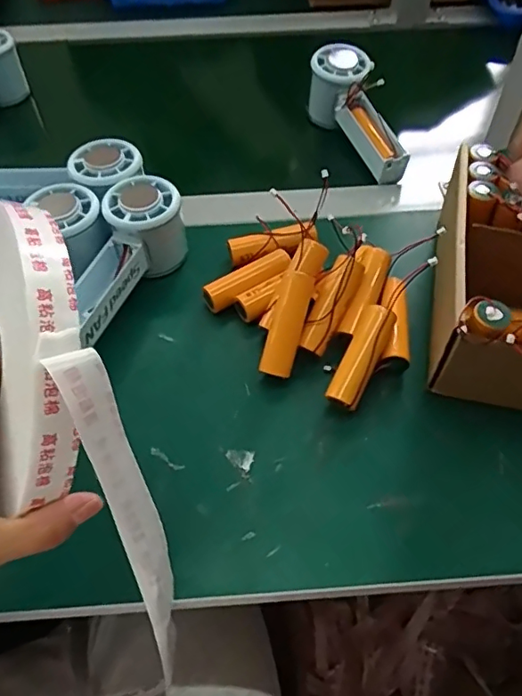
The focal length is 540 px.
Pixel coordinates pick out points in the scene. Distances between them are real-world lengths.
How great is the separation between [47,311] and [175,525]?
0.554ft

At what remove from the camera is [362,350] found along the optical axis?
1.185ft

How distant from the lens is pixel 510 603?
2.529 feet

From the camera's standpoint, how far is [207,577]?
30.5 centimetres

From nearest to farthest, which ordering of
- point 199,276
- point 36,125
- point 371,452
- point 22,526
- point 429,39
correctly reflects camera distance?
point 22,526 → point 371,452 → point 199,276 → point 36,125 → point 429,39

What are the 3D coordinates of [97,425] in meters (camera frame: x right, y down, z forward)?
(-0.065, 0.031, 0.216)

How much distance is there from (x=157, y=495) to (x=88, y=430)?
0.139 meters

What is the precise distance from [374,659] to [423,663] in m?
0.064

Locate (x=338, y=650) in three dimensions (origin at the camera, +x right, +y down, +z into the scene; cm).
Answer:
(10.4, 40.7, 72.9)

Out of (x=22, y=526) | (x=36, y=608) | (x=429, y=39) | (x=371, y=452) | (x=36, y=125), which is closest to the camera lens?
(x=22, y=526)

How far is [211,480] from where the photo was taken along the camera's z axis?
339 mm

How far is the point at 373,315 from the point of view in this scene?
0.369 metres

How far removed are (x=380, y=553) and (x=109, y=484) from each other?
0.167 m

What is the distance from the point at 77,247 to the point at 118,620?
29.8 centimetres

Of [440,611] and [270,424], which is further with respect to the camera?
[440,611]

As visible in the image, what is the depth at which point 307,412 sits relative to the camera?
0.368 metres

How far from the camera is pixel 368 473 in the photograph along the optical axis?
0.338 m

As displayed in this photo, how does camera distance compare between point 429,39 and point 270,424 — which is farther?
point 429,39

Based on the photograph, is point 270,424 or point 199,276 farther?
point 199,276

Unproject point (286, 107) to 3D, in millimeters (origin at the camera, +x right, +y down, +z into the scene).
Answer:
(45, -429, 966)

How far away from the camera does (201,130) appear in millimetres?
1021

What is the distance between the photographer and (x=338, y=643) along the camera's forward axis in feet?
2.409

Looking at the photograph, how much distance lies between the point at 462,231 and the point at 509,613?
0.649 meters
